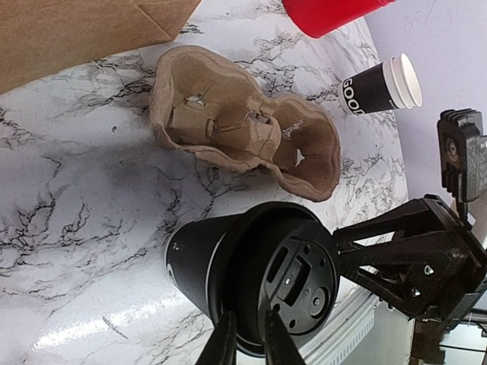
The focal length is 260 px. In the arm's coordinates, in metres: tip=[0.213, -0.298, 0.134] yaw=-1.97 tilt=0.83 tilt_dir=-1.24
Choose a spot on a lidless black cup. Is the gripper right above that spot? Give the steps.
Lidless black cup: pixel (388, 87)
Going straight down, the gripper lands at: (216, 303)
Offset right in the picture ≈ 0.288 m
Offset up in the picture ≈ 0.213 m
Picture right, in the arm's axes = (cos(yaw), sin(yaw)) = (cos(-1.97), sin(-1.97)) = (-0.389, -0.921)
Picture up, in the arm's axes = (-sin(yaw), cos(yaw)) = (0.921, -0.389)
Move = offset right · picture right + offset up · picture up = 0.288 · (-0.389, -0.921) + 0.213 · (0.921, -0.389) = (0.084, -0.348) m
Target = tip + move = (0.213, -0.298) + (0.084, -0.348) = (0.297, -0.646) m
Length of the move = √(0.084² + (-0.348)²) = 0.358 m
Lined up (within 0.02 m)? 0.358 ≥ 0.02, so no
